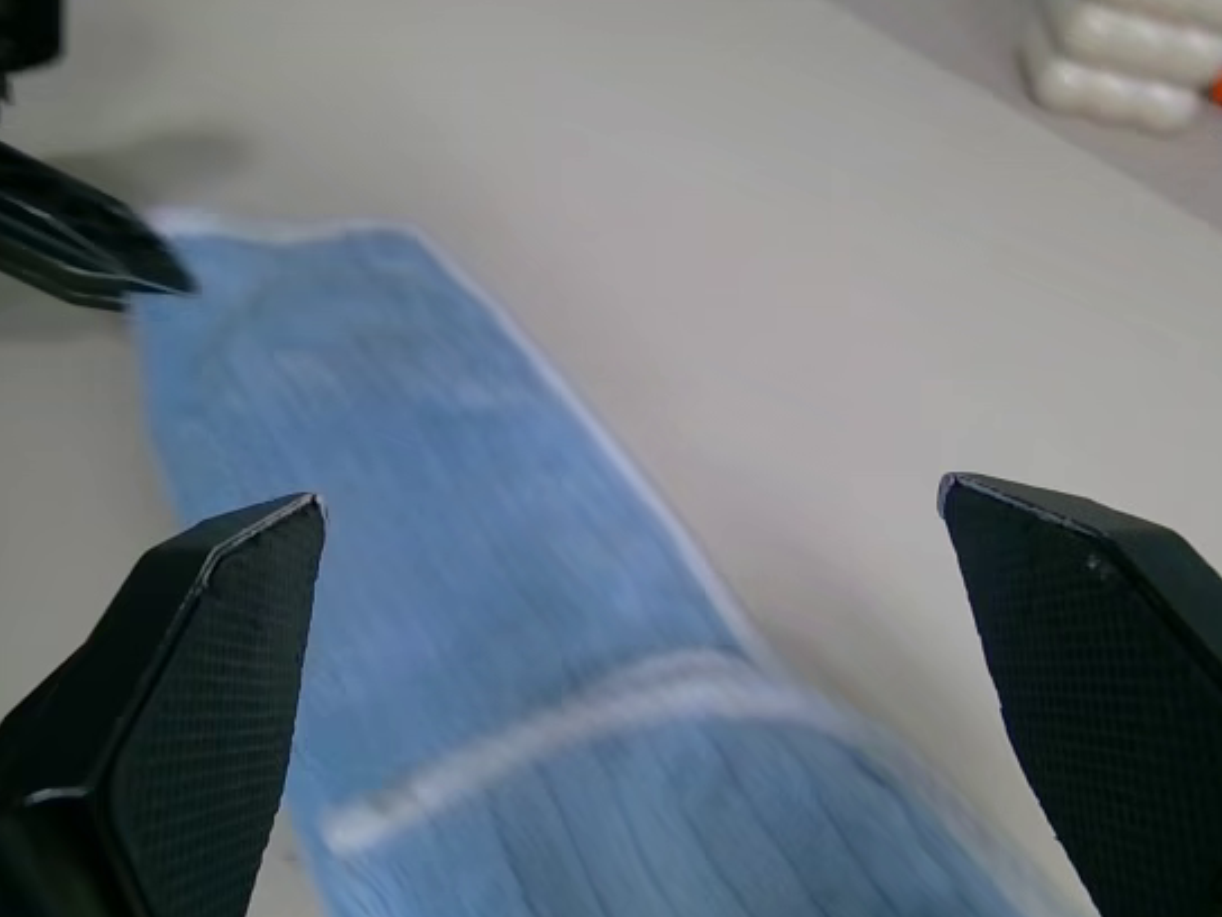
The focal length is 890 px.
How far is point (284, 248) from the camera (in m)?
0.279
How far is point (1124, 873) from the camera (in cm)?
7.0
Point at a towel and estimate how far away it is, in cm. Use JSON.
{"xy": [569, 792], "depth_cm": 17.9}
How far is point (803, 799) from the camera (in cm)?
18.1
